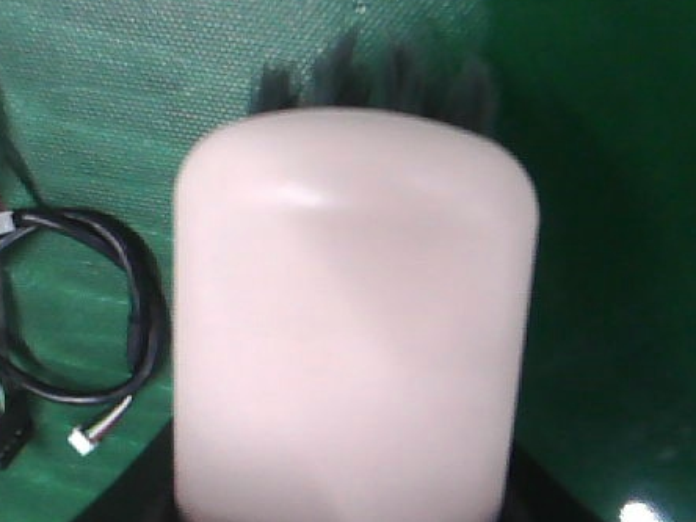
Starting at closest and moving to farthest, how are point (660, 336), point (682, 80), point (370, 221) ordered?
point (370, 221) < point (682, 80) < point (660, 336)

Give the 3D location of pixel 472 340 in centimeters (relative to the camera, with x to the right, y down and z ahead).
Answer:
(1.5, 1.0, 9.3)

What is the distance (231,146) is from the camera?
91 millimetres

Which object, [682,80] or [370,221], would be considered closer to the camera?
[370,221]

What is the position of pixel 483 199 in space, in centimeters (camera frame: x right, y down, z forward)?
(1.6, -0.7, 9.1)

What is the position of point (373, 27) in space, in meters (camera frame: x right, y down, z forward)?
(0.005, -0.046, 0.154)

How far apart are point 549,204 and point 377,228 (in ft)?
0.278

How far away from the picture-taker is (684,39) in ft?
0.484

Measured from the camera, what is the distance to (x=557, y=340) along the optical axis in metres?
0.174

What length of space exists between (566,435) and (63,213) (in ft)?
0.415

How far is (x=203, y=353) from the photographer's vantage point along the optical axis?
0.094 m

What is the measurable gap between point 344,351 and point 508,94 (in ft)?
0.282

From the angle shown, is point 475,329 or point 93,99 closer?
point 475,329

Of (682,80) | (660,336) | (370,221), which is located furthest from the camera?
(660,336)

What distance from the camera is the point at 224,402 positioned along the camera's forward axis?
92 mm

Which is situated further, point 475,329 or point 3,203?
point 3,203

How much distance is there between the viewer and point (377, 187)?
0.286 ft

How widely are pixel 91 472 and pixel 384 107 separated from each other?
4.95 inches

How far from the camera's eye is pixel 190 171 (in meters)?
0.094

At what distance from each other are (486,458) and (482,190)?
0.109ft

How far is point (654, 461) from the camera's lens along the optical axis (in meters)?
0.182

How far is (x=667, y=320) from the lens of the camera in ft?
0.555

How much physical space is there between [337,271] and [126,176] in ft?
0.337
